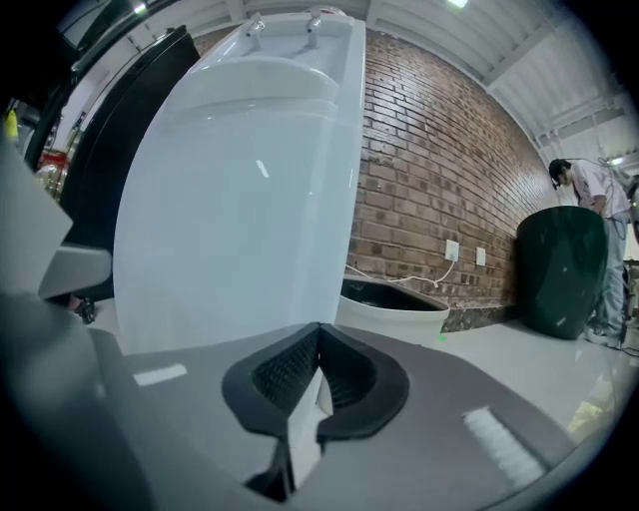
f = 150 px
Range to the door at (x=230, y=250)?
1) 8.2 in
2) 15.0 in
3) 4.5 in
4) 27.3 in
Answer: 3) 4.5 in
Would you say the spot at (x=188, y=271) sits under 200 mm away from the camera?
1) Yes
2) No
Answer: 1) Yes
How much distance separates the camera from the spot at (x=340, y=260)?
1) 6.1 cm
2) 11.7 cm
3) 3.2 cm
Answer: 2) 11.7 cm
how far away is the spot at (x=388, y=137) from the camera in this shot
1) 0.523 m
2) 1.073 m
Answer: 1) 0.523 m
